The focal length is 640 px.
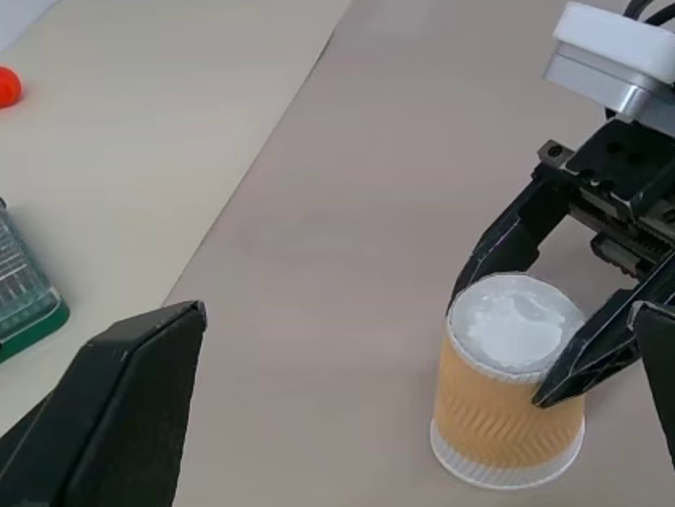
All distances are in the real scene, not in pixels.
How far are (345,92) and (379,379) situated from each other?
1.019ft

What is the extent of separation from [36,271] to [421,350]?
260 millimetres

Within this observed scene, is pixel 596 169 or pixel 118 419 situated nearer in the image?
pixel 118 419

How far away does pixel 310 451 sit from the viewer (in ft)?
1.02

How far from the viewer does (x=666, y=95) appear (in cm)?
20.9

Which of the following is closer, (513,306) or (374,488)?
(513,306)

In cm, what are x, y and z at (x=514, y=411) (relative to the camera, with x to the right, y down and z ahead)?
(7.0, 6.3, 24.7)

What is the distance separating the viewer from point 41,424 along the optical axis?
0.214ft

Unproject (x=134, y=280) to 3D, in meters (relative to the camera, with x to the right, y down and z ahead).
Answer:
(-0.136, 0.019, 0.432)

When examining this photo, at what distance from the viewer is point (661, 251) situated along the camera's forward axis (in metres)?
0.24

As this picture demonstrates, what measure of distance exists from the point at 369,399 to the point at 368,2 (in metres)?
0.51

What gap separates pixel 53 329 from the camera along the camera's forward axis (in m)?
0.41

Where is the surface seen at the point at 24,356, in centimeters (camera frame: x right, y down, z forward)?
(-19.5, 6.5, 39.9)

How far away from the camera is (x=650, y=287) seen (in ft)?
0.74

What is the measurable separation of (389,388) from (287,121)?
0.961ft

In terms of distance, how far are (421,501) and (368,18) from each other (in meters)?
0.53

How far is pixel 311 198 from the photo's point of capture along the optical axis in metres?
0.46

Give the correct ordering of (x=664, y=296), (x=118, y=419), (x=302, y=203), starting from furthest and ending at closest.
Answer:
(x=302, y=203), (x=664, y=296), (x=118, y=419)

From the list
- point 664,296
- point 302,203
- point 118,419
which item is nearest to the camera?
point 118,419

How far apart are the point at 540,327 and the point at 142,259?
0.969 ft

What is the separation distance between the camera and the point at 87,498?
0.201ft

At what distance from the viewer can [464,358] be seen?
247 mm

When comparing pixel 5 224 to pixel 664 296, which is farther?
pixel 5 224
